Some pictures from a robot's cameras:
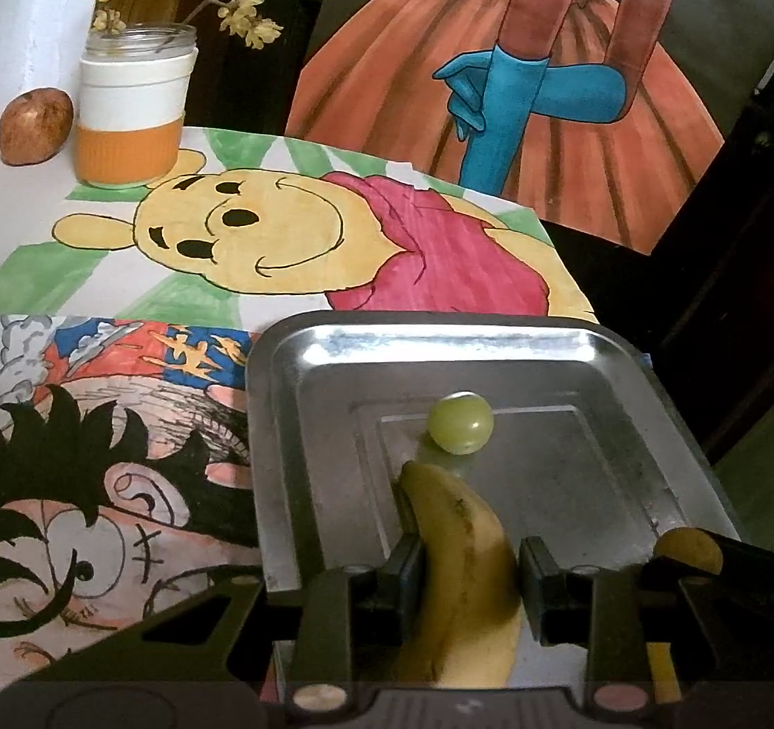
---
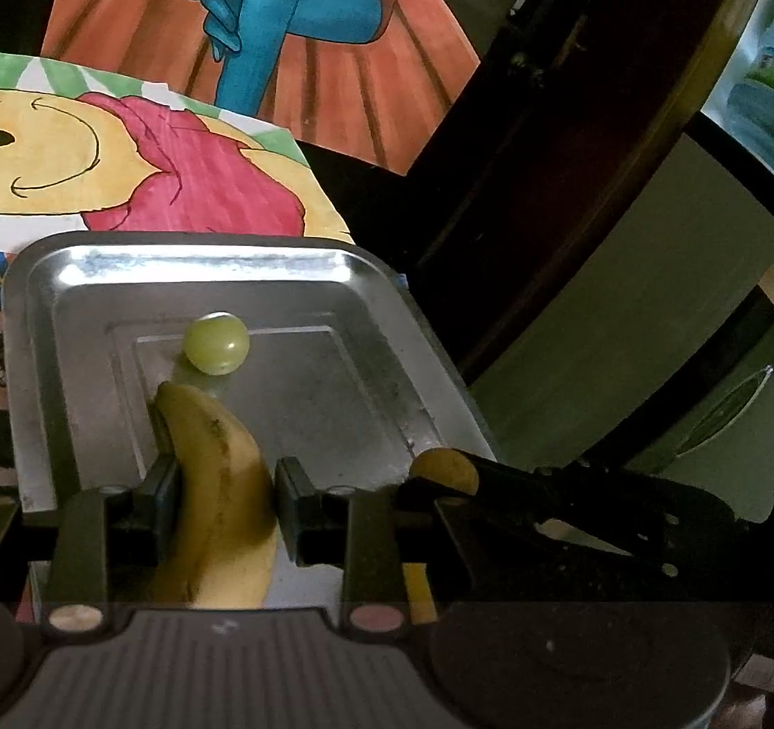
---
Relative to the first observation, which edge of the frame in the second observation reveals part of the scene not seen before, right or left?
right
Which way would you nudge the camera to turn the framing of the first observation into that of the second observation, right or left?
right
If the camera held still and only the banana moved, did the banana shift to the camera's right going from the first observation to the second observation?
no
